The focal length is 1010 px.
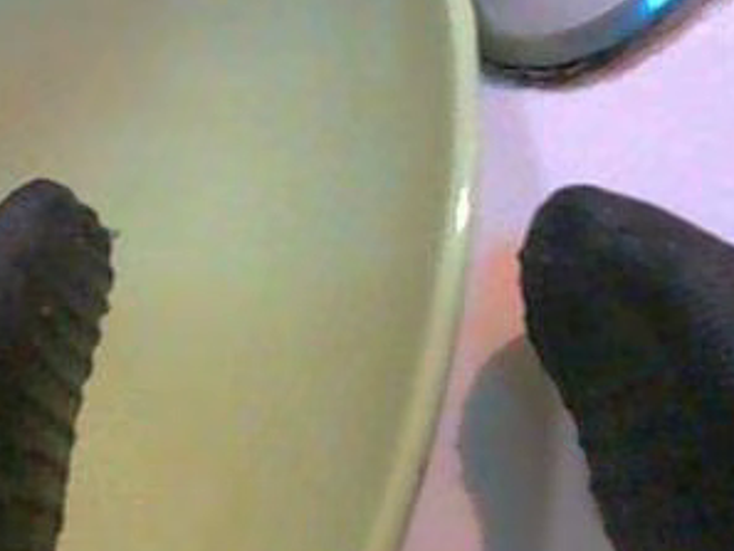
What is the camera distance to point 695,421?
7.5 cm

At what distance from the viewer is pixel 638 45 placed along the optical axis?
0.134 metres

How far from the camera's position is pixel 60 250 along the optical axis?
8.8 cm

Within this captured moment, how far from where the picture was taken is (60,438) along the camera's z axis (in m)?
0.082

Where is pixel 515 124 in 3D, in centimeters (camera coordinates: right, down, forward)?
(2.0, -2.0, 13.7)

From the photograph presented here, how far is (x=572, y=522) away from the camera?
109 mm

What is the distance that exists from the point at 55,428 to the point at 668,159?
0.082 metres

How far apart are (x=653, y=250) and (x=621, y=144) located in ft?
0.147

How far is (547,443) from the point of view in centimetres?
11.4

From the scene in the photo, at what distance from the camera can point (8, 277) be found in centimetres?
7.9

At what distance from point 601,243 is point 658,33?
0.052 m

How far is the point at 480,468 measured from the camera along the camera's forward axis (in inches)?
4.56

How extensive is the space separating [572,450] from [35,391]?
0.060m

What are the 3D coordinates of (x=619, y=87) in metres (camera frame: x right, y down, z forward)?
(0.032, -0.024, 0.133)

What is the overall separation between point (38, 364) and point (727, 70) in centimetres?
9.2

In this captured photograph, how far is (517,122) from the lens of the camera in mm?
137

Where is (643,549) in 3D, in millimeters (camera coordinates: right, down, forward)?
(22, 22, 88)
